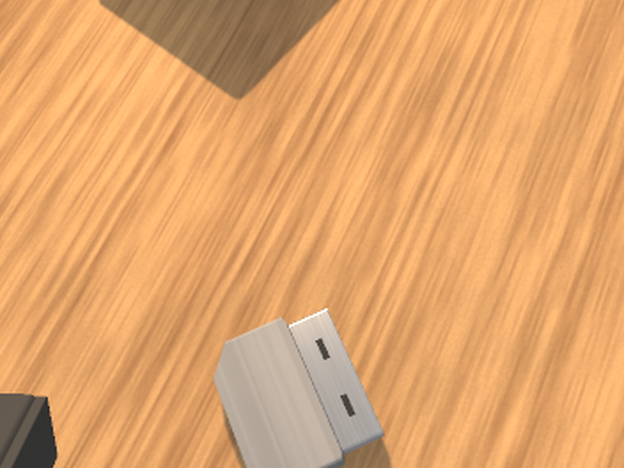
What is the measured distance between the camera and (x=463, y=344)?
204 mm

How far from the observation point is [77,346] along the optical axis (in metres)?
0.216

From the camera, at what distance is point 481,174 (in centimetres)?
22.3

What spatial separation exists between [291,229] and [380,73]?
0.056 m

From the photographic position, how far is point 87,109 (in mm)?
245

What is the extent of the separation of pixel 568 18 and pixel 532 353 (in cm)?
10.5

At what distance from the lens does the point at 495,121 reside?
229mm

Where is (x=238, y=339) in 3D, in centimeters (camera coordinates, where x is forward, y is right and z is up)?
(20.2, -1.8, -2.6)

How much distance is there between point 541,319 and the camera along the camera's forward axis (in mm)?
205

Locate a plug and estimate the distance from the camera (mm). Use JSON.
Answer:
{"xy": [295, 399], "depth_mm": 194}

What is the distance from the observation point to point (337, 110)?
0.236m

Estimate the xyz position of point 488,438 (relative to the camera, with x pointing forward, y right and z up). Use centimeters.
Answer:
(19.5, 4.3, -5.0)

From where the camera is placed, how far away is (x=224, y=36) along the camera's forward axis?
9.88 inches

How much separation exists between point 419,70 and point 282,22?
1.82 inches
